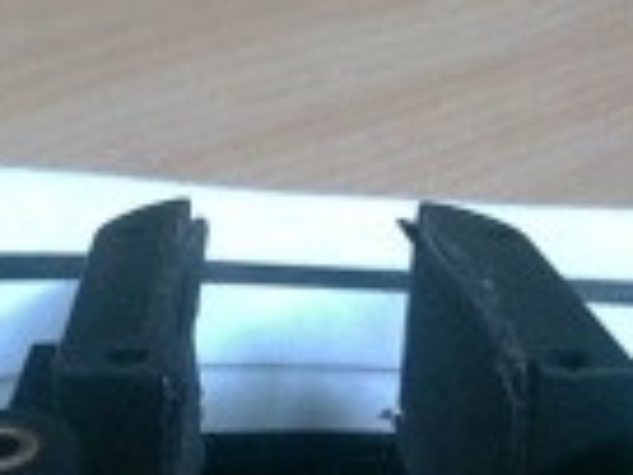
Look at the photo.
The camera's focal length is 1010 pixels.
How much distance lies between the surface at (411, 146) and the surface at (407, 48), point to point (cm)? 3.6 cm.
How far does the camera sit from the surface at (374, 39) (cm)? 27.0 cm.
The surface at (295, 449) is how far from the camera (cm)? 11.8 cm.
